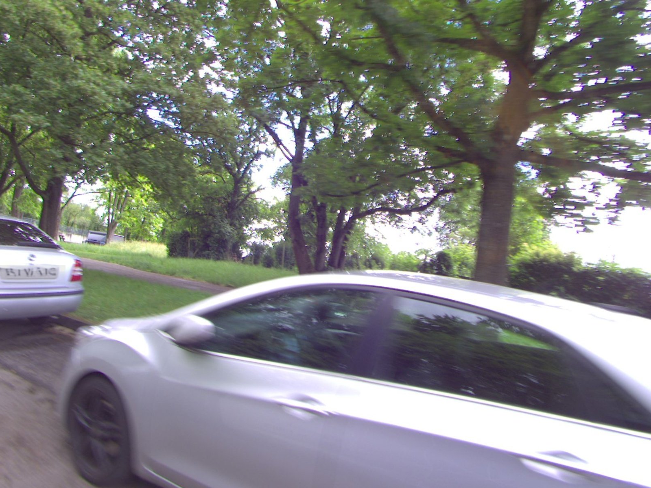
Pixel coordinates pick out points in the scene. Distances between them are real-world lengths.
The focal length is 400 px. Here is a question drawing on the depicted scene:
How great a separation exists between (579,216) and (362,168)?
11.3ft

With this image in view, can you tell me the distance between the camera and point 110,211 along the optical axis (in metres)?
43.5

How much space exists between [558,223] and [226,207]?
22752 millimetres

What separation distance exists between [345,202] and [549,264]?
9.36 metres

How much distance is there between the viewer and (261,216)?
113 ft

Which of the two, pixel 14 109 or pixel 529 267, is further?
pixel 529 267

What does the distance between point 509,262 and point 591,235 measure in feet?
5.73

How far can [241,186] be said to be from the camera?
1080 inches

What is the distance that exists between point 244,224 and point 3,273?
23.0 meters

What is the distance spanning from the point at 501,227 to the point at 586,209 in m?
1.26

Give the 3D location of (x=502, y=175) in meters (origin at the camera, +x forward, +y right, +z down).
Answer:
(5.50, 2.37, -0.89)

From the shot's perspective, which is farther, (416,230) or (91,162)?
(416,230)

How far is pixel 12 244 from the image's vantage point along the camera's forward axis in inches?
201

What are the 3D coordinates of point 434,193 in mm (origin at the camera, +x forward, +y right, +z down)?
(13275, 3540, -1591)

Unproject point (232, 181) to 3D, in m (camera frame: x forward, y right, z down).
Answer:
(27.36, -6.41, -4.06)

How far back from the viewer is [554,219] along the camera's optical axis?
6223 millimetres

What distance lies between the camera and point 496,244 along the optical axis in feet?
17.9

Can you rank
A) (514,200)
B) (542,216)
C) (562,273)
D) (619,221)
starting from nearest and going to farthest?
(514,200), (542,216), (619,221), (562,273)

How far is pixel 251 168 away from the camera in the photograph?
2654cm

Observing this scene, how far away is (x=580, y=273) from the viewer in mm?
13092

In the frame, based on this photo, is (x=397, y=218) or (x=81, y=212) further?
(x=81, y=212)

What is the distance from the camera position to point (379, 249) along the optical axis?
2485 centimetres

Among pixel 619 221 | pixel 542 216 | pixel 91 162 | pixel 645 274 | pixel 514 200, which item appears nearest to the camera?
pixel 514 200
